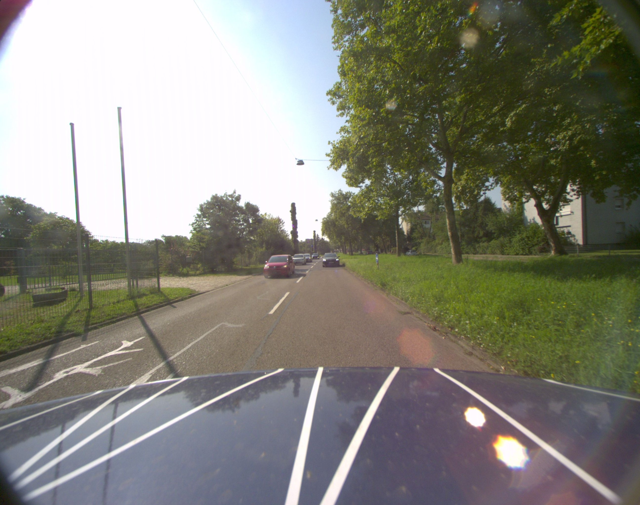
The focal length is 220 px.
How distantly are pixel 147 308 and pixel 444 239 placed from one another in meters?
55.9

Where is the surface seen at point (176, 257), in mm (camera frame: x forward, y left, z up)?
(19916, 12846, -181)

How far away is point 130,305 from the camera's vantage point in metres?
6.97

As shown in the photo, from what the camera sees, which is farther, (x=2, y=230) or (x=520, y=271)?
(x=2, y=230)

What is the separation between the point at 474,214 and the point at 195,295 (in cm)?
4372

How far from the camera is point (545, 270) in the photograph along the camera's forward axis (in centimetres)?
757

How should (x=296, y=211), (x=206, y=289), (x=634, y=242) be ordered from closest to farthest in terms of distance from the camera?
(x=206, y=289) → (x=634, y=242) → (x=296, y=211)

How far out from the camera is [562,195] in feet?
79.1

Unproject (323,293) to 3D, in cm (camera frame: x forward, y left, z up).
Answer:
(898, -10, -155)

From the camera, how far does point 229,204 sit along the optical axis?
2312 cm

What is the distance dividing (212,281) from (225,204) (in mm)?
11380

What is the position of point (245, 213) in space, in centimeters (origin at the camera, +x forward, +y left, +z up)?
(2480, 835, 454)

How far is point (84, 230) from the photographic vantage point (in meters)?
33.5

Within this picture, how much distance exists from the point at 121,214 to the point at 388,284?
9.81 m

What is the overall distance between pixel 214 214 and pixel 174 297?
1908cm

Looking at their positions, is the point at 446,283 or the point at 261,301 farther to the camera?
the point at 261,301

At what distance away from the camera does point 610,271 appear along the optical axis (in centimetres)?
647

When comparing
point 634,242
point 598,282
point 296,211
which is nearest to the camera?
point 598,282

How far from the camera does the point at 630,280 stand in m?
5.86

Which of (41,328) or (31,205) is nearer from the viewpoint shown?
(41,328)

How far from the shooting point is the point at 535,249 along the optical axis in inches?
1082

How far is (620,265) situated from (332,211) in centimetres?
4954

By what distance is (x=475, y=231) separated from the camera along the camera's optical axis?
38188 mm
